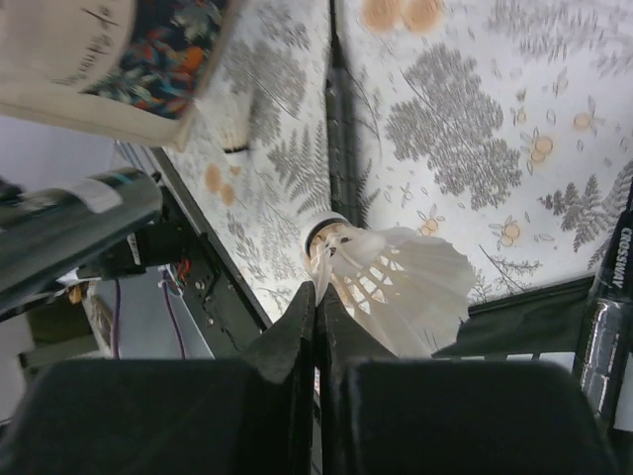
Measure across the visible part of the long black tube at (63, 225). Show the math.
True span: about 5.8 cm
Opposite edges: (42, 191), (85, 261)
Span in the image = sqrt((85 - 42)^2 + (261 - 191)^2) = 82 px
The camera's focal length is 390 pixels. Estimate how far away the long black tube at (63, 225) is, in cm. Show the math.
Depth = focal length * true span / span in the image = 390 * 5.8 / 82 = 27.6 cm
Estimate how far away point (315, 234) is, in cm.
17.1
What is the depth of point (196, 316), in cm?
58.6
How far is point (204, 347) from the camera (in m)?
0.583
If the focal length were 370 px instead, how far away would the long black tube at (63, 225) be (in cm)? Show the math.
Depth = focal length * true span / span in the image = 370 * 5.8 / 82 = 26.2 cm
